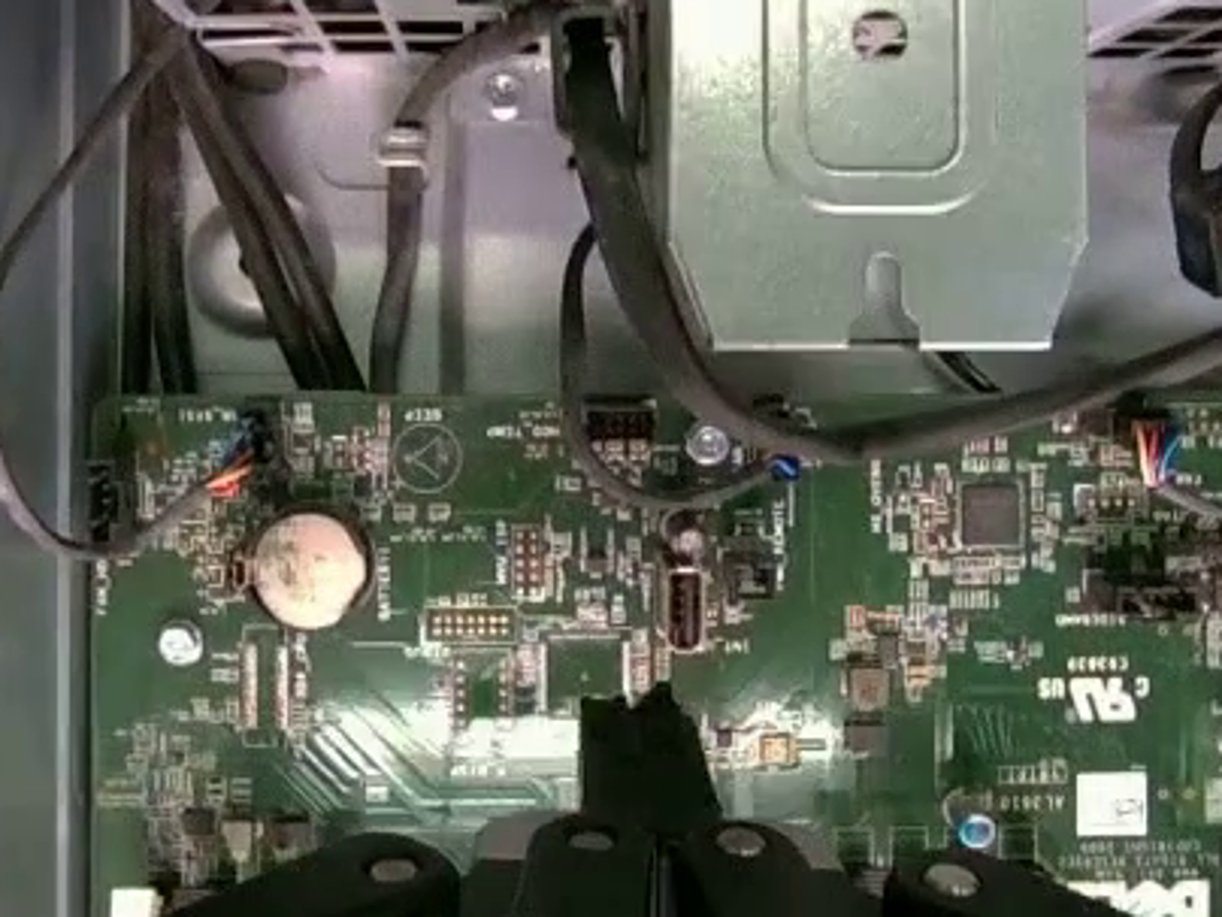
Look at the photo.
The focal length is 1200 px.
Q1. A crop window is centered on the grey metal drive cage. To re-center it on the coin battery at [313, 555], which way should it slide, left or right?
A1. left

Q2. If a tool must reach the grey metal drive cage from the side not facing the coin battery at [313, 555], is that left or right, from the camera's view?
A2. right

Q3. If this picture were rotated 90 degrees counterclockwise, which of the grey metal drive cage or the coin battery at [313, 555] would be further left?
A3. the grey metal drive cage

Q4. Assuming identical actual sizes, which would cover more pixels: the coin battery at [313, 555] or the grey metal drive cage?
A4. the grey metal drive cage

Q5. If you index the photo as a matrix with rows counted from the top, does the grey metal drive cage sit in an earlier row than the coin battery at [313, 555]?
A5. yes

